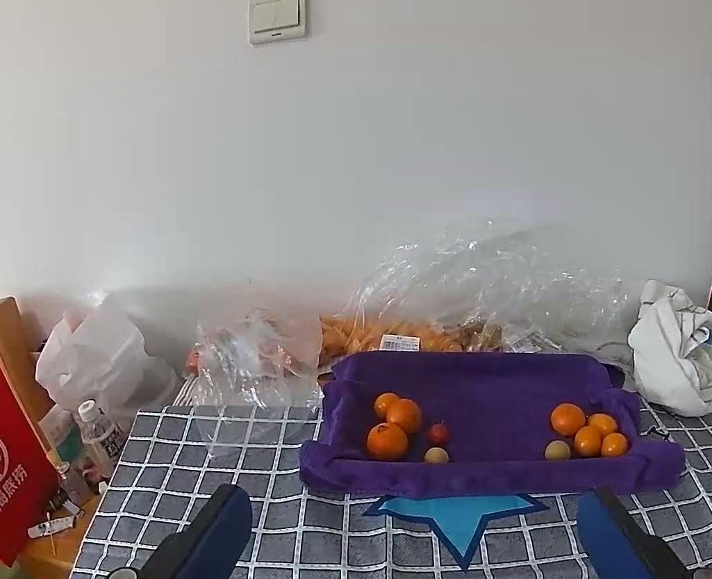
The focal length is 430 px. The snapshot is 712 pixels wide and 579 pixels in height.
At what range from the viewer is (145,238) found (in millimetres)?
685

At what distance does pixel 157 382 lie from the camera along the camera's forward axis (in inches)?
26.06

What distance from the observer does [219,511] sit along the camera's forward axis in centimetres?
8.8

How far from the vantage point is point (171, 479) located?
415mm

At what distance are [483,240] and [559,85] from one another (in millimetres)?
282

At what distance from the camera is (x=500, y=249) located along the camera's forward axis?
63.1 cm

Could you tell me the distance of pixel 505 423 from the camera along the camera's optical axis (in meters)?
0.458

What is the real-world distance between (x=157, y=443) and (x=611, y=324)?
681 millimetres

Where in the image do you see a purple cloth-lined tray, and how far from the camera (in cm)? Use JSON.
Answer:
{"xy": [492, 480], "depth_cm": 36.2}

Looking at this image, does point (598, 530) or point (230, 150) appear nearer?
point (598, 530)

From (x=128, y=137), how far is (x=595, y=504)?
773mm

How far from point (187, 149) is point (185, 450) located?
1.481 ft

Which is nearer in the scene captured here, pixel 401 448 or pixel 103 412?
pixel 401 448

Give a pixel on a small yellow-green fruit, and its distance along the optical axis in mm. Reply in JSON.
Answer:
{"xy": [436, 456], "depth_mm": 400}

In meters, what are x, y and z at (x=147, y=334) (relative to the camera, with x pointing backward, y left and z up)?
(-0.748, 0.401, -0.069)

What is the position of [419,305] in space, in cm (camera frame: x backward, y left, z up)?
(-63.5, -9.5, -2.4)

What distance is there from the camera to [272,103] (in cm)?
59.8

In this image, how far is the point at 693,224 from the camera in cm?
59.5

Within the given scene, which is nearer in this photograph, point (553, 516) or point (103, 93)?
point (553, 516)
